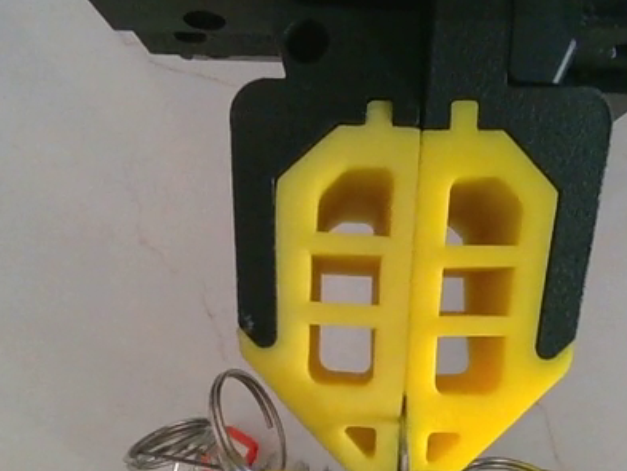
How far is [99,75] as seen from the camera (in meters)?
0.393

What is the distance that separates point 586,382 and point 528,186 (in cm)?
19.3

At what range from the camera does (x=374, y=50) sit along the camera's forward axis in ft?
0.297

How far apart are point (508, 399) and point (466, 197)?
0.108 ft

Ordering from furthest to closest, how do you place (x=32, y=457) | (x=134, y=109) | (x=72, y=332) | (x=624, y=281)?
(x=134, y=109), (x=72, y=332), (x=32, y=457), (x=624, y=281)

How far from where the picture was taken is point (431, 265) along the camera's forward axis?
3.65 inches

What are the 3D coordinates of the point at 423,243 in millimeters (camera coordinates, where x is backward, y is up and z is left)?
(-92, -1, -16)

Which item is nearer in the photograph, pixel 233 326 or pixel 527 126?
pixel 527 126

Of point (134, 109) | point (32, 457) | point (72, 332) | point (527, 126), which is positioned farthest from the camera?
point (134, 109)

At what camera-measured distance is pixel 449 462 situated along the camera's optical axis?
0.100 meters

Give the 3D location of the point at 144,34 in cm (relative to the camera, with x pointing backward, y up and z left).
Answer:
(-10.6, 3.3, 2.8)

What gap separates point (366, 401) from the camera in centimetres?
9.7

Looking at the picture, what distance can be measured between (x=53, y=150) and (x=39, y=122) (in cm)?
2.6

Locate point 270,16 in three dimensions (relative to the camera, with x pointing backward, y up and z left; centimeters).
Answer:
(-9.9, 3.4, 0.7)

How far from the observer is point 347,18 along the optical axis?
0.092 m

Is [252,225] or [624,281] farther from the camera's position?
[624,281]

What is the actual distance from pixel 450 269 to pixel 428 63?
3.0 centimetres

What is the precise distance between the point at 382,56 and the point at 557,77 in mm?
25

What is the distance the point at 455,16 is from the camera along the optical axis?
8.5 centimetres

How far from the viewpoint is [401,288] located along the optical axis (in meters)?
0.093

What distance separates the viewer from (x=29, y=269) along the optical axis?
1.123 ft

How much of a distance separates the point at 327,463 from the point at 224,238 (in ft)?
0.405
